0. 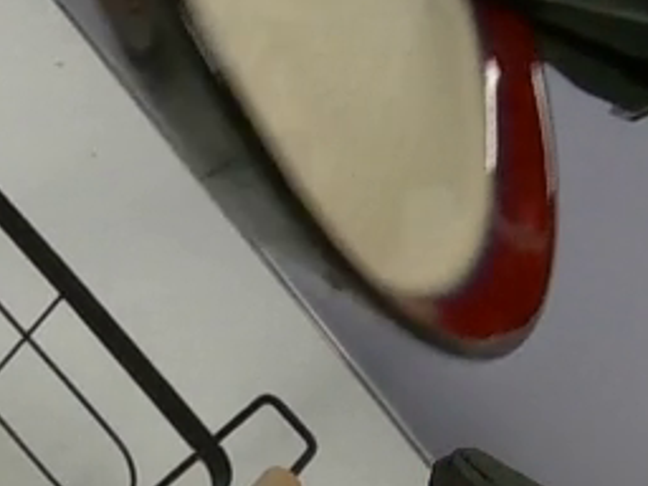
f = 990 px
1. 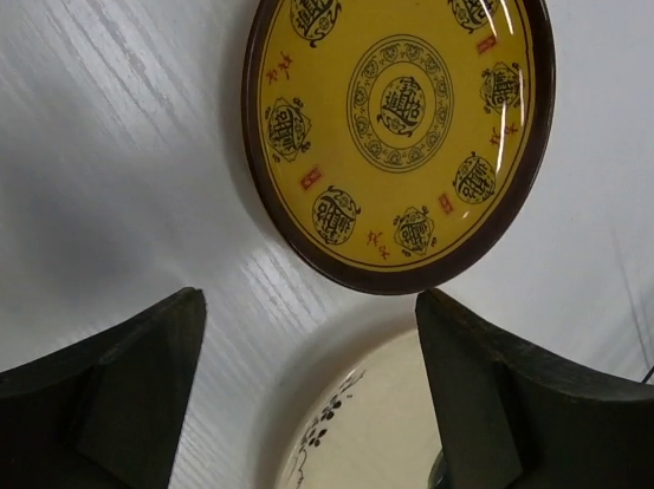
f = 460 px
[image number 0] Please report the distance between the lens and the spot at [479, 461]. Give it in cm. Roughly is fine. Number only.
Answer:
13
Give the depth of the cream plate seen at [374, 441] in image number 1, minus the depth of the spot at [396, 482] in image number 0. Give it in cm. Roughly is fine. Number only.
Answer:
-55
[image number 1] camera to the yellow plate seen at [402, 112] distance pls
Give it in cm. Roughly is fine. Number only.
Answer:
19
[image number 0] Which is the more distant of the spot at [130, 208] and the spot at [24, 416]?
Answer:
spot at [130, 208]
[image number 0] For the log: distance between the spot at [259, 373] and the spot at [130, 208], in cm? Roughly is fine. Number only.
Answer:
17
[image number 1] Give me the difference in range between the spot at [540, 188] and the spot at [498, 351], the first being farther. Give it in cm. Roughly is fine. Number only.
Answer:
16
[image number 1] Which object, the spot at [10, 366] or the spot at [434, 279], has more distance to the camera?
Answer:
spot at [434, 279]
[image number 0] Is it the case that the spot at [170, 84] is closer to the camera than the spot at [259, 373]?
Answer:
yes
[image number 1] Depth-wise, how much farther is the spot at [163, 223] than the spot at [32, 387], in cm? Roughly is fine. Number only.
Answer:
9
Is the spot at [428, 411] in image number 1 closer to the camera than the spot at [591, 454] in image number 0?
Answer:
yes
